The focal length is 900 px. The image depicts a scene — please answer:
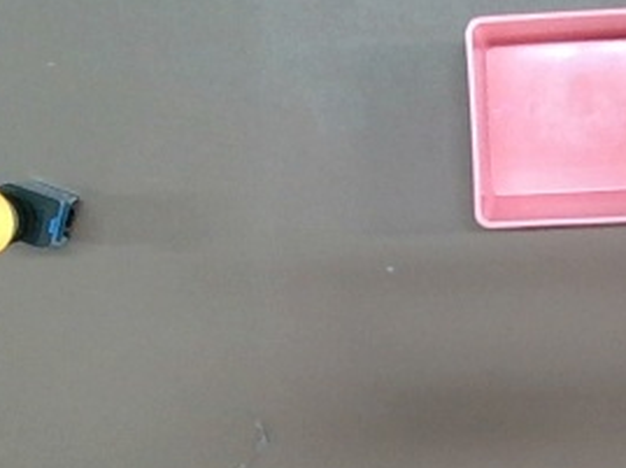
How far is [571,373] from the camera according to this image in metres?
0.55

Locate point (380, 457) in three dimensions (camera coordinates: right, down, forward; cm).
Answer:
(4.4, 14.6, 57.8)

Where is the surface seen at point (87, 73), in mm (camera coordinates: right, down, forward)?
(-133, -95, 581)

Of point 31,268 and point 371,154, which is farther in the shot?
point 31,268

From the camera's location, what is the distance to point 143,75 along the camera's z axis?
1.886 feet

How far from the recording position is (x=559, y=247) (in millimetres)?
540

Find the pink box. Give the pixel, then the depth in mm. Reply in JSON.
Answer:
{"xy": [610, 117], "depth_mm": 523}

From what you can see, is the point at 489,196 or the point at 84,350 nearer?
the point at 489,196

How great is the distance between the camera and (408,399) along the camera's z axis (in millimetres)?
570

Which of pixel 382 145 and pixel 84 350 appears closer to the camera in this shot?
pixel 382 145

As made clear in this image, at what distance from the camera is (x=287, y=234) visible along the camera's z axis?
57.1 cm

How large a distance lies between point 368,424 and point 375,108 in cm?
20.0

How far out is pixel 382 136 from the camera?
1.812 ft

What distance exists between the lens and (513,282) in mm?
548

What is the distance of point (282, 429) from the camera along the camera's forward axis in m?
0.59

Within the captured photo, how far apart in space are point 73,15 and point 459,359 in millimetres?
313

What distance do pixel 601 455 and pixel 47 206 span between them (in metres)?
0.37

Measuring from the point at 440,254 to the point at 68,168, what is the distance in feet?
0.78
